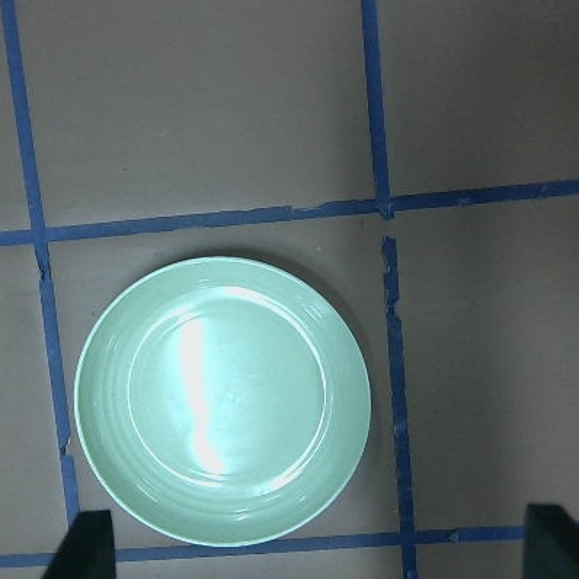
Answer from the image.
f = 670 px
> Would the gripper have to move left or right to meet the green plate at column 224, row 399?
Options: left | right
left
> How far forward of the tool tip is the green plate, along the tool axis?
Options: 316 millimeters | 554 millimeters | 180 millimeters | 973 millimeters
316 millimeters
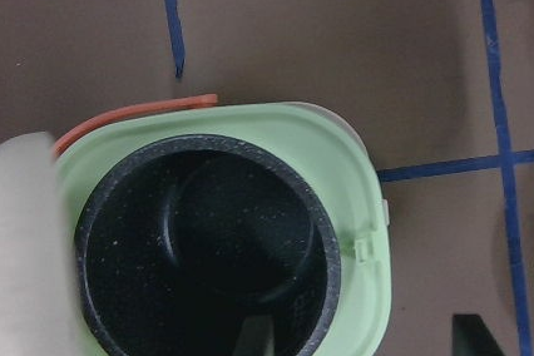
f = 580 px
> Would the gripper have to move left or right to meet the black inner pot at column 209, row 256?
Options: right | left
left
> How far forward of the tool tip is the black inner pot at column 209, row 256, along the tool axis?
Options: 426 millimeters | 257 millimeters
257 millimeters
